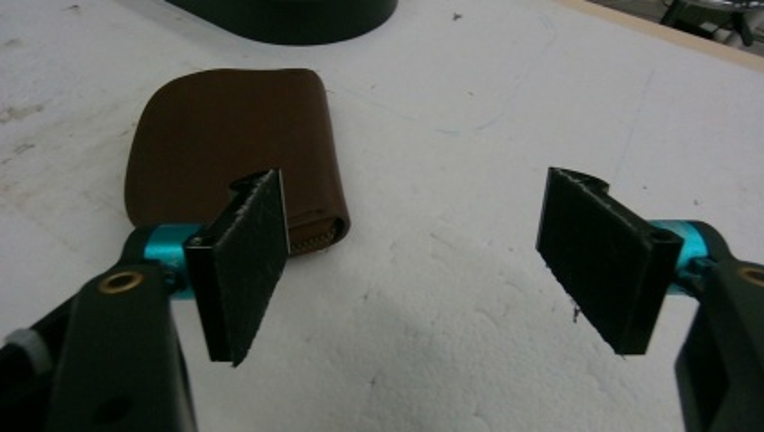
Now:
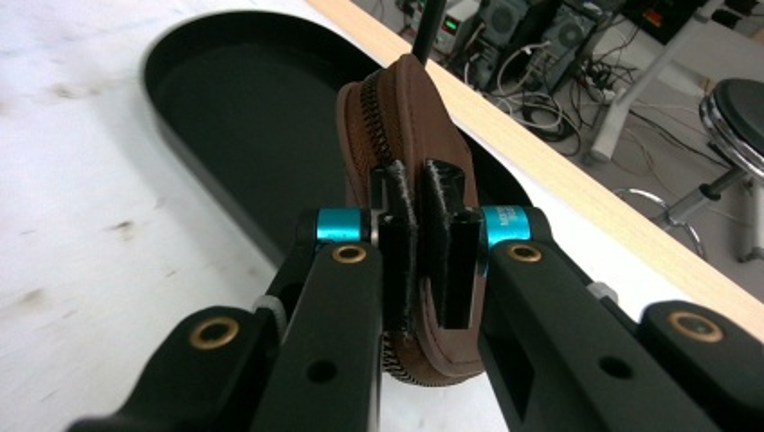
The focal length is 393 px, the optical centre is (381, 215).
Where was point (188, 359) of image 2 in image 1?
on the gripper
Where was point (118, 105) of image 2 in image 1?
out of view
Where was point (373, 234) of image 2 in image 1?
moved
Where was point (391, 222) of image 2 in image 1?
on the gripper
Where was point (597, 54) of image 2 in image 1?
out of view
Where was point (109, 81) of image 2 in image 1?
out of view
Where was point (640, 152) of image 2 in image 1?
hidden
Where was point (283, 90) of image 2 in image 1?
out of view
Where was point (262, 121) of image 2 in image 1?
out of view
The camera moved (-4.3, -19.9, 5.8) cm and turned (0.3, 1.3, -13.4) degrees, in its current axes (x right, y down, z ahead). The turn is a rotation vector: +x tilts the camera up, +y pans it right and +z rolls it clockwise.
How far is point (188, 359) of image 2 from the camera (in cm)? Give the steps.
Match in image 1: it moves with the camera, so can't triangulate
Depth by eye ≈ 5.4 cm
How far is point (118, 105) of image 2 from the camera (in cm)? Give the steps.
Match in image 1: out of view, so can't triangulate
Depth by eye ≈ 26.1 cm
